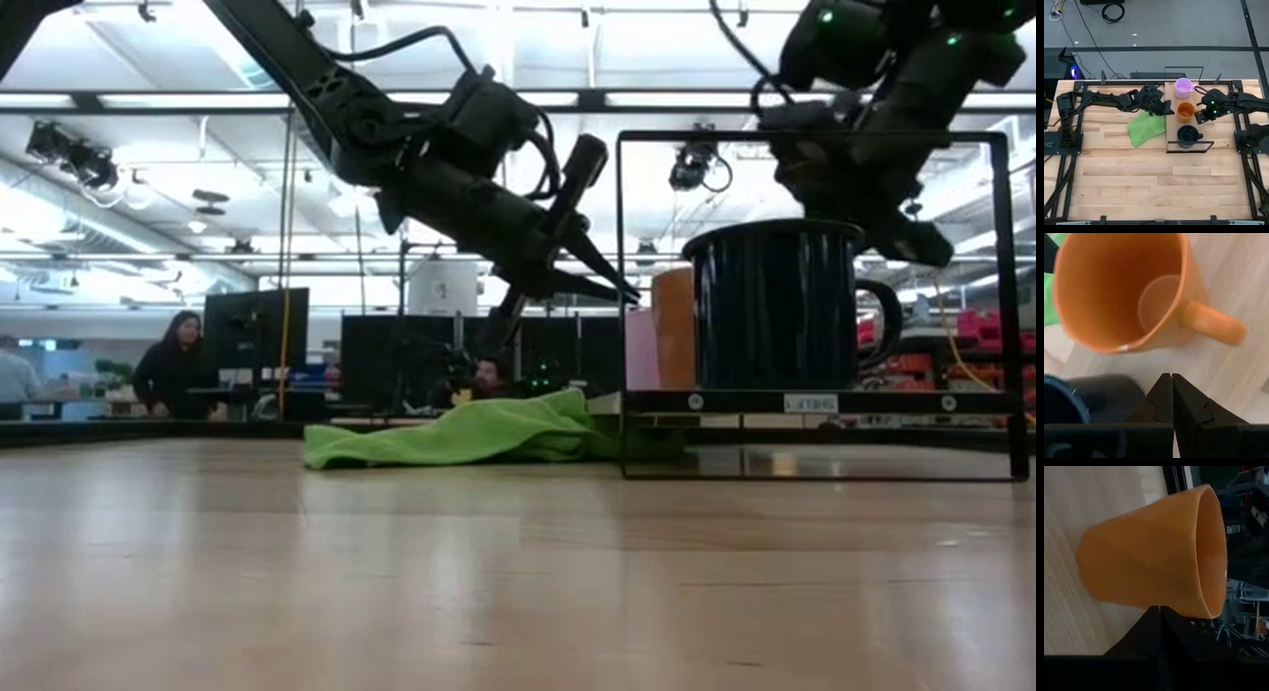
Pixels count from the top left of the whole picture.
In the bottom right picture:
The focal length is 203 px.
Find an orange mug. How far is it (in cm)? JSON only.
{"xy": [1153, 553], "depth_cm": 12.6}
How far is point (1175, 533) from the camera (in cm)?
11.4
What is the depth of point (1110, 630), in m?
0.212
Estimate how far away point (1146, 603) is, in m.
0.152
